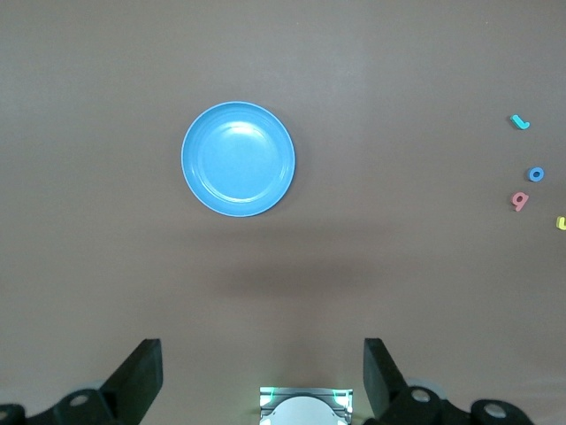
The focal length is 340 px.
Measured in 3D, the distance from pixel (319, 310) to the blue plate seen at (238, 159) is 13 inches.
The blue plate seen at (238, 159) has a depth from the camera of 24 inches.
From the lens, pixel (167, 64) is about 23 inches away.
From the lens, pixel (543, 57) is about 22 inches away.
A straight line from pixel (506, 27) to pixel (251, 283) would be 25 inches long.
